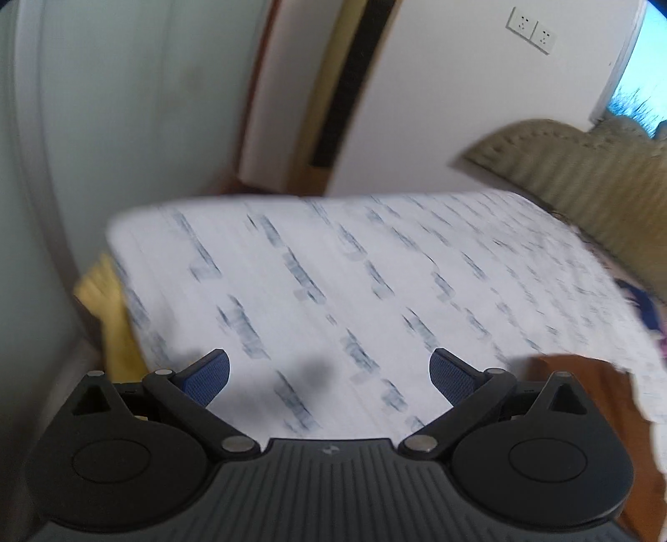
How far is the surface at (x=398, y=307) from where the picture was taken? 10.6 in
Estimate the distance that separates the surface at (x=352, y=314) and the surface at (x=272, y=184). 38.7 in
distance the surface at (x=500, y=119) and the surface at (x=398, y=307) 36.1 in
